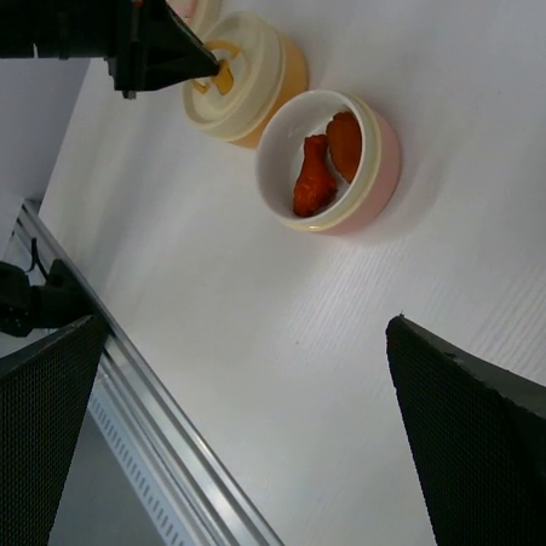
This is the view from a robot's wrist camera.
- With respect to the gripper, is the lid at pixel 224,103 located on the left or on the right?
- I'd say left.
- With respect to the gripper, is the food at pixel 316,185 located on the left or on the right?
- I'd say right.
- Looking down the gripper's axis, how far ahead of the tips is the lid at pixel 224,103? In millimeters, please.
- Looks like 310 millimeters.
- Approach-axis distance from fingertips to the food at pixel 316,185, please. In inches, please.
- Roughly 8.4 inches.
